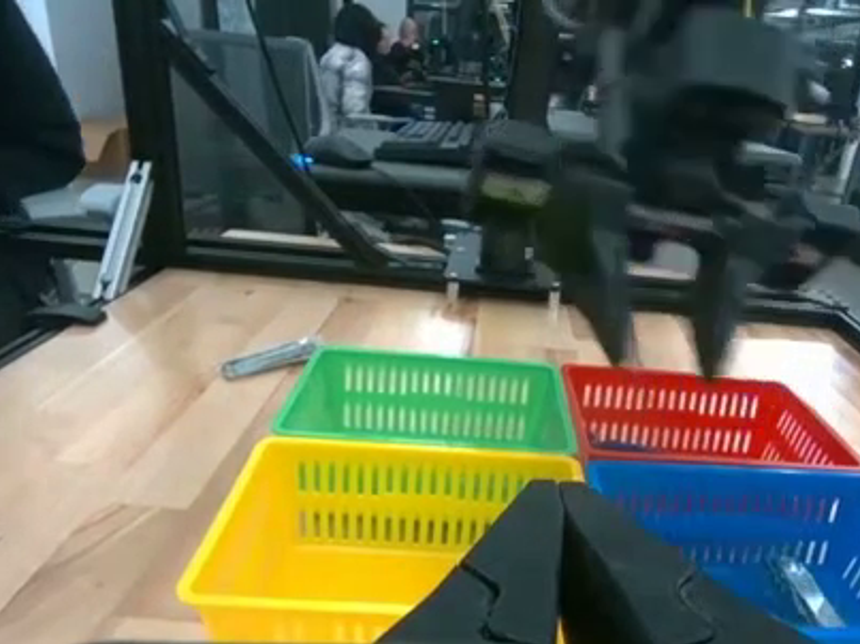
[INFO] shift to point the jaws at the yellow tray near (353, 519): 3 in to the left / 5 in down
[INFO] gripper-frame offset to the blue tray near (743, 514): 4 in to the right / 5 in down / 8 in forward
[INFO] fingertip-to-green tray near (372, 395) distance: 14 in
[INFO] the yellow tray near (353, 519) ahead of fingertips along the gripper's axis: 8 in
